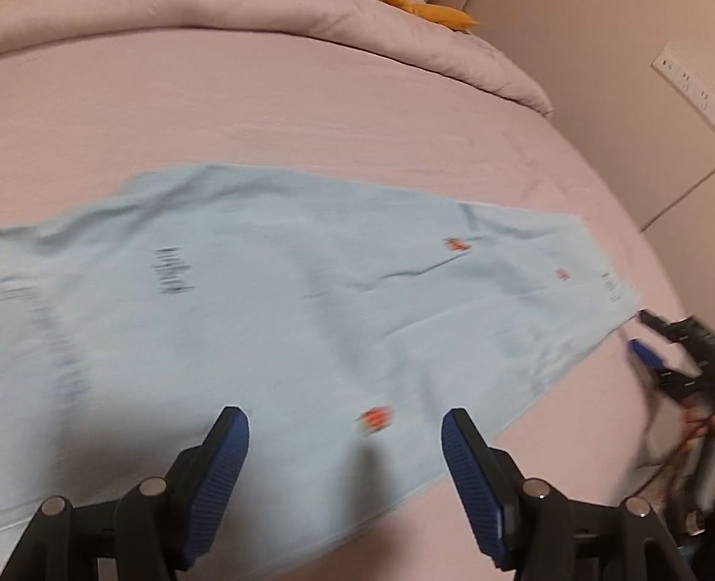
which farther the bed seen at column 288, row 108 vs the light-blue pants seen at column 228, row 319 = bed
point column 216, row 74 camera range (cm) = 28.9
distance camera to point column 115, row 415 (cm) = 11.2
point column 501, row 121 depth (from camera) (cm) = 55.1
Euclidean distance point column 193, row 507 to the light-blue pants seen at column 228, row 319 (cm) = 10.5
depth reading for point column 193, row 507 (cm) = 6.1
